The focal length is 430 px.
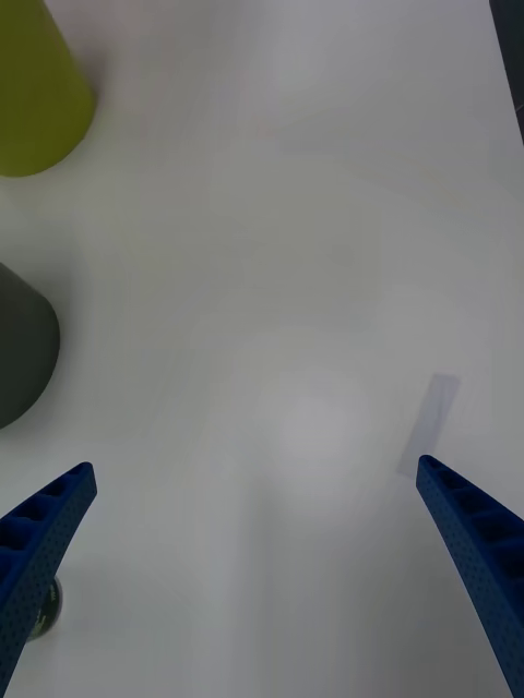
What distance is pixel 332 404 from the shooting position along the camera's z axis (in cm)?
34.2

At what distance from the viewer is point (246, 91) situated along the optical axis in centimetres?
45.3

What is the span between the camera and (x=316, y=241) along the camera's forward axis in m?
0.39

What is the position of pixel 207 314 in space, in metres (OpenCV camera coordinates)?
(-0.047, -0.033, 0.387)

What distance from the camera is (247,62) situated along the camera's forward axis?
1.522 ft

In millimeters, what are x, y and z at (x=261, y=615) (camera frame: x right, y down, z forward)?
(1, 190, 306)

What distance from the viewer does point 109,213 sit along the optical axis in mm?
445

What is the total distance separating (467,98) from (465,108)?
12 mm

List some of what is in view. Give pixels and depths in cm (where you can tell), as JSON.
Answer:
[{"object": "gray bin", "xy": [21, 349], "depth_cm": 36.3}, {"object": "can", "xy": [46, 605]}]

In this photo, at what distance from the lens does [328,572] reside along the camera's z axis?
1.007ft

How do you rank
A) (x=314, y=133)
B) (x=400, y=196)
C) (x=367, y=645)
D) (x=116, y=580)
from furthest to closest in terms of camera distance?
(x=314, y=133) → (x=400, y=196) → (x=116, y=580) → (x=367, y=645)

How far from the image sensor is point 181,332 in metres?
0.39

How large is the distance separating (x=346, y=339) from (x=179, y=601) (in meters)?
0.24

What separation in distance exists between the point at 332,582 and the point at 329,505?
0.05 metres

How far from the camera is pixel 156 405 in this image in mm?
371

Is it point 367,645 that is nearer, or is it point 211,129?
point 367,645

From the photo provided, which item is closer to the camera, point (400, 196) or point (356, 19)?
point (400, 196)

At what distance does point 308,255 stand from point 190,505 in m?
0.23
